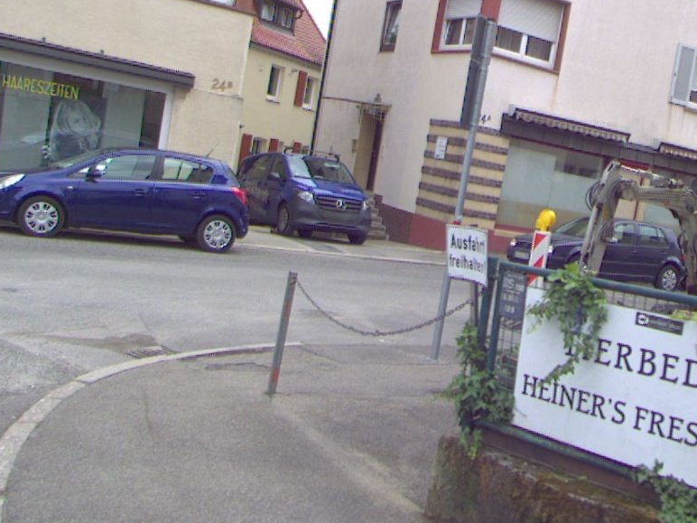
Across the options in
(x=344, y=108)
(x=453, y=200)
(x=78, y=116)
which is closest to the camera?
(x=78, y=116)

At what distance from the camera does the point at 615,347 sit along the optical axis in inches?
142

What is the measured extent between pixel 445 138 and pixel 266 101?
15.4m

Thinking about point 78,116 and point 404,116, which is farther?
point 404,116

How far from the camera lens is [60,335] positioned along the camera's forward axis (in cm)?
835

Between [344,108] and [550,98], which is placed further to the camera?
[344,108]

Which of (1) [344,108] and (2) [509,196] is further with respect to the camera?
(1) [344,108]

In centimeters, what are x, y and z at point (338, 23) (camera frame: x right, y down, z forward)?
(-25, -705, 2755)

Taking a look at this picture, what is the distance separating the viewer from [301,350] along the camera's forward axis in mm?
8553

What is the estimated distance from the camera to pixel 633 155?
2173 cm

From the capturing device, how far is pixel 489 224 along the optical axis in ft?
67.5

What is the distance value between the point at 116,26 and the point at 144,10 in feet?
1.86

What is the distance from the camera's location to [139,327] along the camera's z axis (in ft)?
29.4

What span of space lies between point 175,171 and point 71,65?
2.57 meters

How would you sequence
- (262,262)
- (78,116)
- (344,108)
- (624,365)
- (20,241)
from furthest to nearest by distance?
(344,108) > (78,116) > (262,262) > (20,241) > (624,365)

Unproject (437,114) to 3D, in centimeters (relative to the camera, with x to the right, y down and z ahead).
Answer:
(216, -339, 2121)

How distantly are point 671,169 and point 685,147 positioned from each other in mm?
753

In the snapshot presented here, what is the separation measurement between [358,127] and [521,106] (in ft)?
20.4

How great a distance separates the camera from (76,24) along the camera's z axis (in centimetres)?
1650

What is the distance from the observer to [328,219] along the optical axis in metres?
18.8

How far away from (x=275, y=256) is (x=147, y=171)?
2.46 meters

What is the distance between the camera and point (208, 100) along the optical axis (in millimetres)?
17603

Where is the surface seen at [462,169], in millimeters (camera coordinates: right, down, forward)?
(2624, -2020, 20068)
